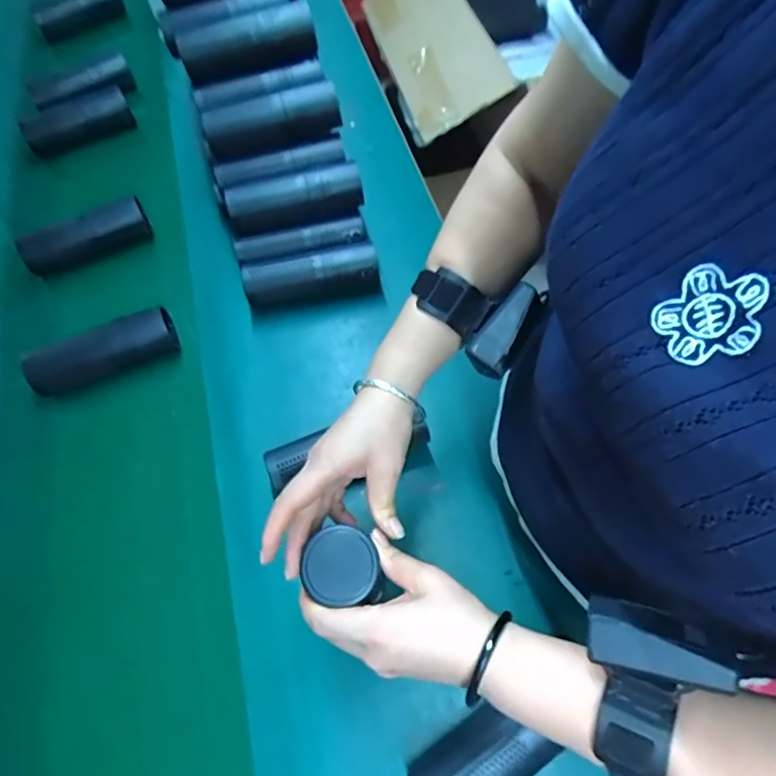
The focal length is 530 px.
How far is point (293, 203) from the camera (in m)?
0.622
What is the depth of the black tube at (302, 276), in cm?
65.0
